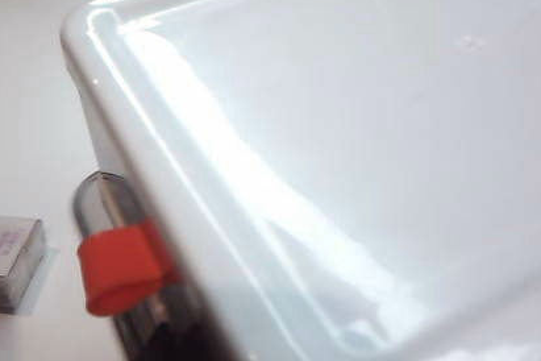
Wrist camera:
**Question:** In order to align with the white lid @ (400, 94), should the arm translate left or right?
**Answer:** Right.

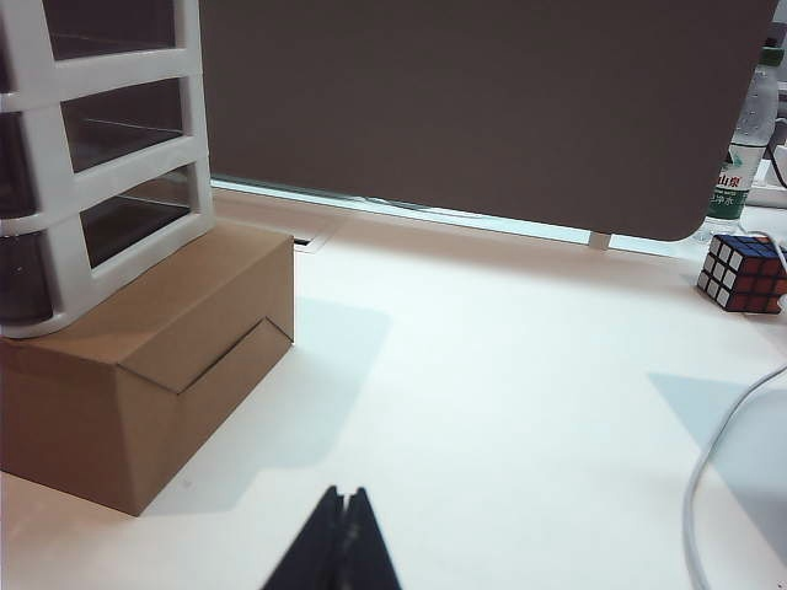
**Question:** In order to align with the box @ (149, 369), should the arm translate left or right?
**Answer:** Left.

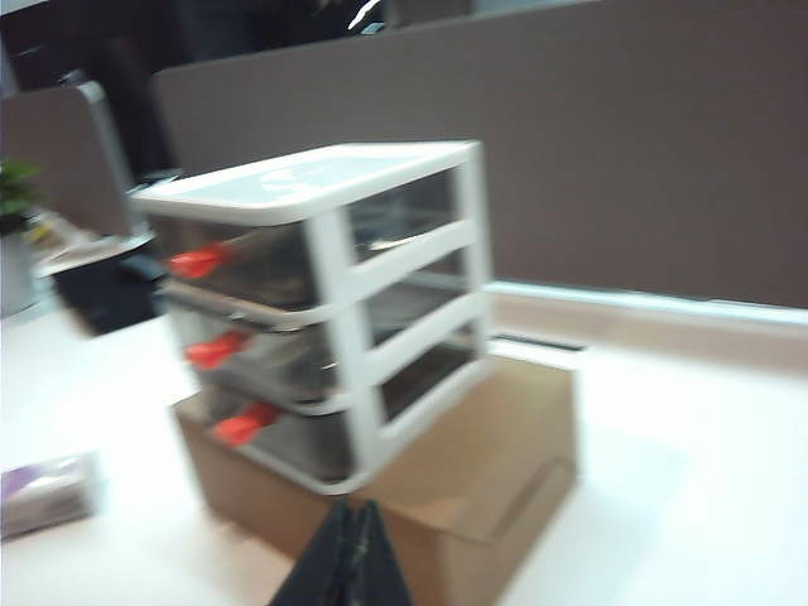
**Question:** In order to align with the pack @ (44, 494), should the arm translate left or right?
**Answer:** Left.

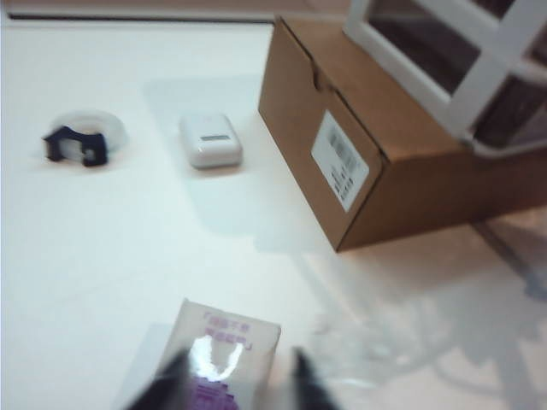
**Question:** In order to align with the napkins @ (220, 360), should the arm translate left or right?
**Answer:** Left.

